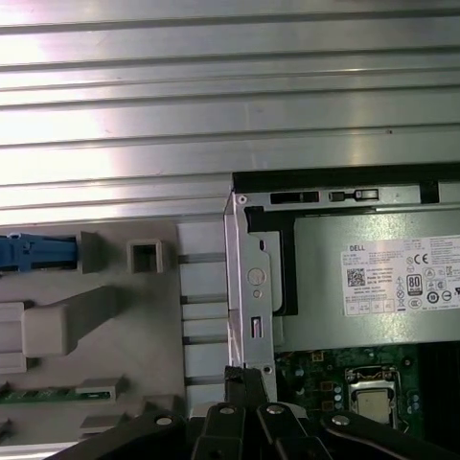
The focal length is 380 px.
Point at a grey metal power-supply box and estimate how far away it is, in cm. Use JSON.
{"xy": [399, 277], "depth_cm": 21.7}
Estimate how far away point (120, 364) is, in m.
0.362
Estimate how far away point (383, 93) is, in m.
0.384
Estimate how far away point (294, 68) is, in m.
0.382
